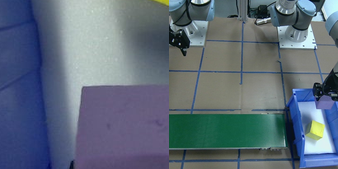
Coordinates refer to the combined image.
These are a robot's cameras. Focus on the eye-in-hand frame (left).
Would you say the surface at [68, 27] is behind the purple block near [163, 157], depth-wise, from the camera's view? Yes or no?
yes
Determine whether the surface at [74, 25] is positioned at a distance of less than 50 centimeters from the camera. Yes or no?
yes
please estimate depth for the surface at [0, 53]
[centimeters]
Maybe 22 centimeters.
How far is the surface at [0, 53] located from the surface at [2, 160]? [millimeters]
Best guess: 58 millimeters.
